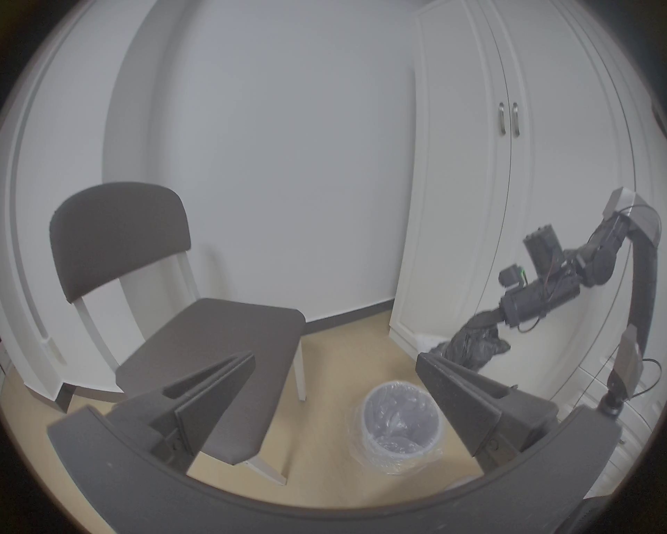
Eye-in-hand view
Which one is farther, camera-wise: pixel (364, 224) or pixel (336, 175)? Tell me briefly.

Pixel (364, 224).

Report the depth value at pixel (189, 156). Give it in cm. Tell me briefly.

47.7 cm from the camera.

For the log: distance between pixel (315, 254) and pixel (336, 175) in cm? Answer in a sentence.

I'd say 38.1 cm.

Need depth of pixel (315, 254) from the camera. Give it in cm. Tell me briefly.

Maybe 84.8 cm.

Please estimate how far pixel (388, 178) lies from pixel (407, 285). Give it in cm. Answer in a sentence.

They're about 56.6 cm apart.

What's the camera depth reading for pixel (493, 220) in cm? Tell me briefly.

Estimated at 42.9 cm.

